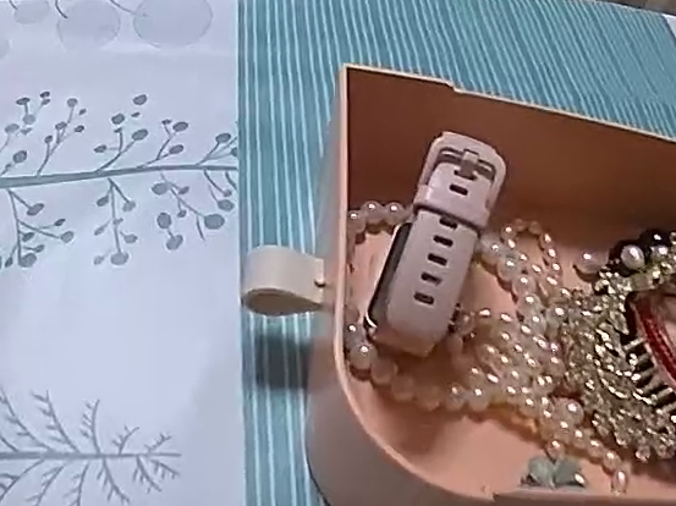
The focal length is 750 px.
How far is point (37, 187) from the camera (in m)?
0.240
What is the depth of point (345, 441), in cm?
16.8
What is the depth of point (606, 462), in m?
0.208
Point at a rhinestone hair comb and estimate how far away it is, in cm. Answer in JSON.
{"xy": [610, 368], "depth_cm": 21.1}
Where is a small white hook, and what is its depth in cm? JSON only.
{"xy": [285, 285], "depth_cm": 19.4}
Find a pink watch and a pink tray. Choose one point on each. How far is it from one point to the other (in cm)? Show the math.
Pink watch: at (438, 260), depth ≈ 18.0 cm
Pink tray: at (591, 505), depth ≈ 15.6 cm
Offset in the image plane ≈ 6.5 cm
Depth offset = 18.0 - 15.6 = 2.4 cm
Straight-line distance = √(offset in the image plane² + depth offset²) = √(6.5² + 2.4²) = 6.9 cm
